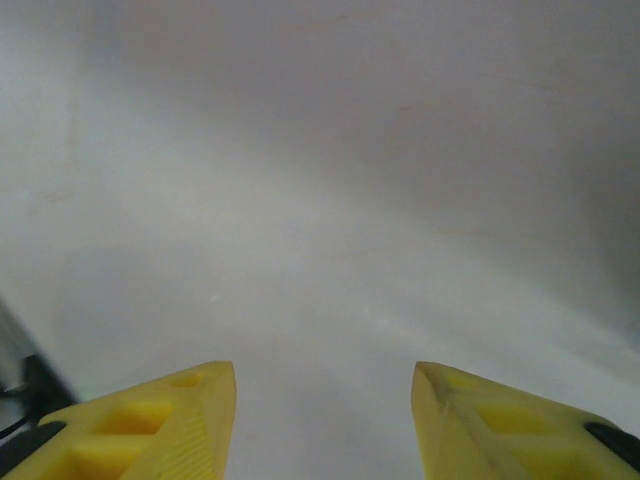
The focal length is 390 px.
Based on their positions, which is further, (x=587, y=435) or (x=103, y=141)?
(x=103, y=141)

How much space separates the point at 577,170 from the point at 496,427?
7.7cm

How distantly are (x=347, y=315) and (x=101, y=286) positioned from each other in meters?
0.196

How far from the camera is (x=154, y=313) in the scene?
237 millimetres

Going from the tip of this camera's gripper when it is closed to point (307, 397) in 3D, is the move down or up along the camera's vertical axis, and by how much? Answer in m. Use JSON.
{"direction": "down", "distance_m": 0.038}

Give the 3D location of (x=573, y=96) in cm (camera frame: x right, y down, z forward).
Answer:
(7.1, -4.0, 10.8)

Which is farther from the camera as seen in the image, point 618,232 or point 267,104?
point 267,104

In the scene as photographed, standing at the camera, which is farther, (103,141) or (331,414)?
(103,141)

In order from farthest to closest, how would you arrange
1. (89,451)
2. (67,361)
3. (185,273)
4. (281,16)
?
(67,361)
(185,273)
(281,16)
(89,451)

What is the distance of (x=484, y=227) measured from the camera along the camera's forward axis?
12.6 centimetres

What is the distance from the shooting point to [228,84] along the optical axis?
180 millimetres

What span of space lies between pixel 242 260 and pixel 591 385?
0.143m

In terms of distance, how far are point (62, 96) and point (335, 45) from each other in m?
0.220

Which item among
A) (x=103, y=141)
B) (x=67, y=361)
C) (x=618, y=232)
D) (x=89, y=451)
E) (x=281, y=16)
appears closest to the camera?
(x=89, y=451)

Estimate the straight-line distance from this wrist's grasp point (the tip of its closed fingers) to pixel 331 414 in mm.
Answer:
88

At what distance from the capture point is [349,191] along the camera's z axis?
0.152 m

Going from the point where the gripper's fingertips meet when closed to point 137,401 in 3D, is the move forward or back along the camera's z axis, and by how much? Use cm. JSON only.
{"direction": "back", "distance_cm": 2.2}

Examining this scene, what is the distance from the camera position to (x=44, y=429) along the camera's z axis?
0.206 feet

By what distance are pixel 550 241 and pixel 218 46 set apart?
0.523ft

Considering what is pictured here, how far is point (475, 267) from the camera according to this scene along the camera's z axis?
129 mm

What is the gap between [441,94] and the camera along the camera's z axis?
12.8 centimetres

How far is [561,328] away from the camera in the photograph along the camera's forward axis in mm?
117

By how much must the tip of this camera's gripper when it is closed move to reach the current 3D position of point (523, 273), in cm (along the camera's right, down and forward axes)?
(6.2, -2.3, 2.7)

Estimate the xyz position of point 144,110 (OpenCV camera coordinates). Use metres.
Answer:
(-0.097, -0.072, 0.217)

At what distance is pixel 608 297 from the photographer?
0.360 ft

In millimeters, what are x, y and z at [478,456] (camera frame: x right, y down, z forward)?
(24, 32, 58)
